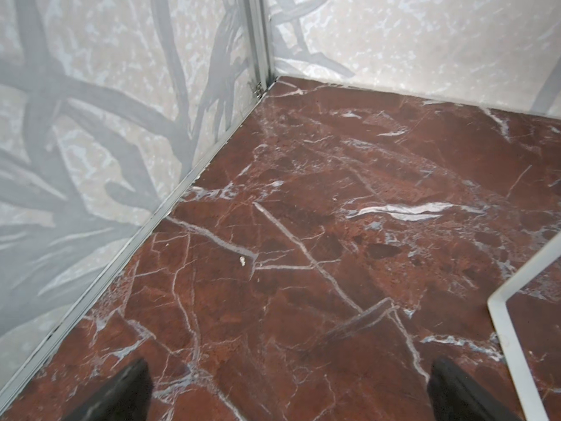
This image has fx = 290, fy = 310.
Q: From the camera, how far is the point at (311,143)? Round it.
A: 34 cm
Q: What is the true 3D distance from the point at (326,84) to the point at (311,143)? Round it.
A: 13 cm
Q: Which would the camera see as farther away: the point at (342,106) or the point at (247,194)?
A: the point at (342,106)
